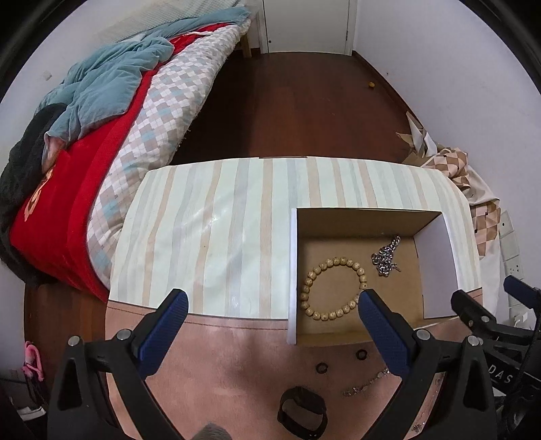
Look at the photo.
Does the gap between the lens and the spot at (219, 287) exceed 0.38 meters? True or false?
false
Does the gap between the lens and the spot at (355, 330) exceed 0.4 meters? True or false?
false
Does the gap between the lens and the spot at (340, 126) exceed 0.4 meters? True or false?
true
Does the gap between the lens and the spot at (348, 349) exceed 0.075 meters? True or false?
true
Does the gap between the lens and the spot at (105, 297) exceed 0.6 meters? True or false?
false
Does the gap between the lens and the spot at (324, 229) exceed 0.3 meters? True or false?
false
